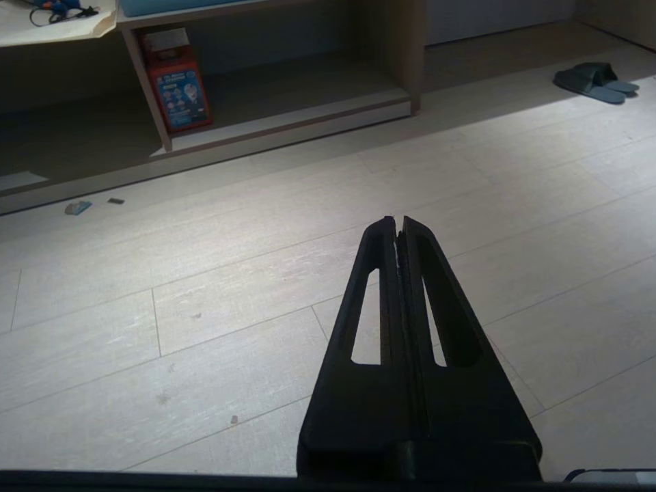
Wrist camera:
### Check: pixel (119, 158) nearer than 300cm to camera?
yes

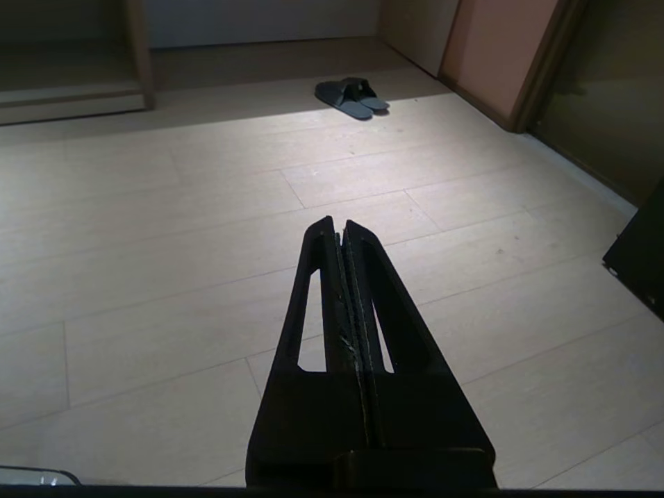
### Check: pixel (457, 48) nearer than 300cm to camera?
yes

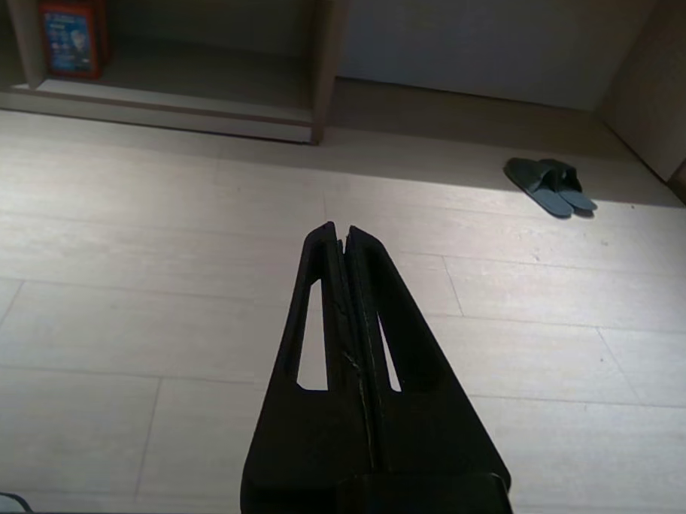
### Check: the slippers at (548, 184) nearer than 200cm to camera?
yes

